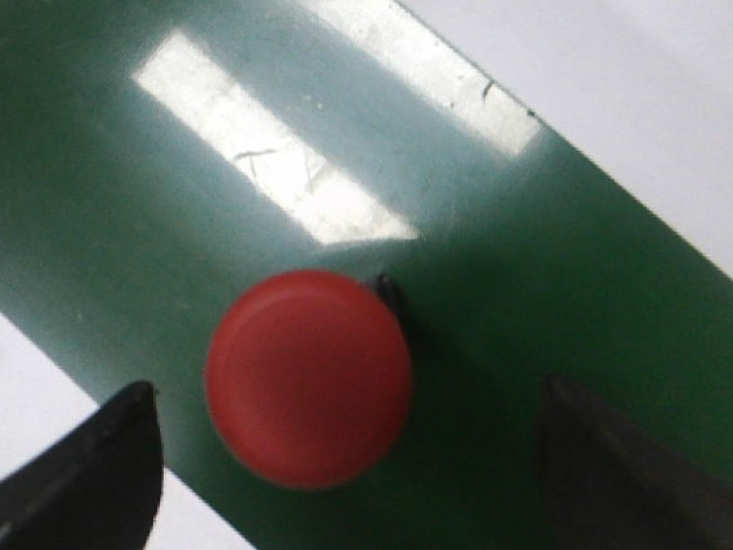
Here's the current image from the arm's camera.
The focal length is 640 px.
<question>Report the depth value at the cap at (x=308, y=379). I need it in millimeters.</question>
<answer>108 millimeters</answer>
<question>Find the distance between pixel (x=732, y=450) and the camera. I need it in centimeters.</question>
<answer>19 centimeters</answer>
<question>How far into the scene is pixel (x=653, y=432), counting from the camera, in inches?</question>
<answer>7 inches</answer>
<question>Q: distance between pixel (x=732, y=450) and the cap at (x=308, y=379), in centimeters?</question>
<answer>14 centimeters</answer>
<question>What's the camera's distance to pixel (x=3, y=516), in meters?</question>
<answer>0.07 meters</answer>
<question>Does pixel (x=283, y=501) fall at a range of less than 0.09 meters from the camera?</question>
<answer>No</answer>
